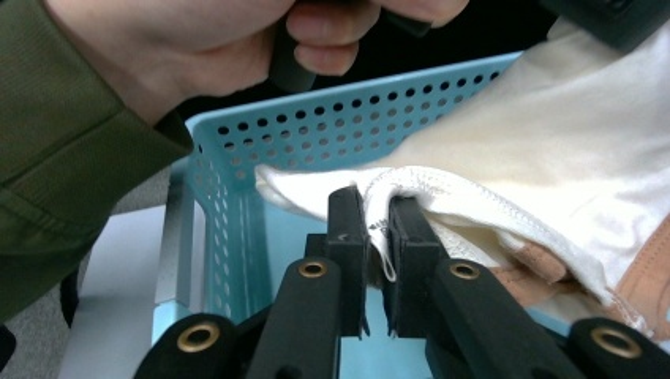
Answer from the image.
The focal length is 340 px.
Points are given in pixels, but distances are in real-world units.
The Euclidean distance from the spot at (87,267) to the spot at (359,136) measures 25.0 cm.
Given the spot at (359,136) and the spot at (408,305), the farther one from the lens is the spot at (359,136).
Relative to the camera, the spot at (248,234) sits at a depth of 28.2 cm.
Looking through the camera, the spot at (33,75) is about 11.7 cm away.
